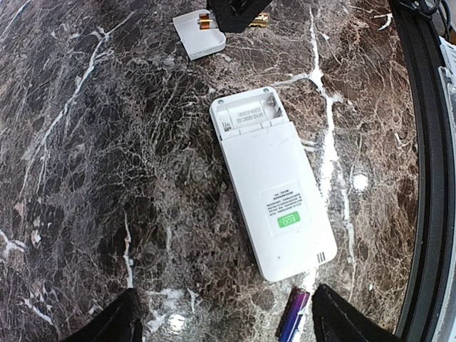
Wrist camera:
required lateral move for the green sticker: Right
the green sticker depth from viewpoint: 15.3 centimetres
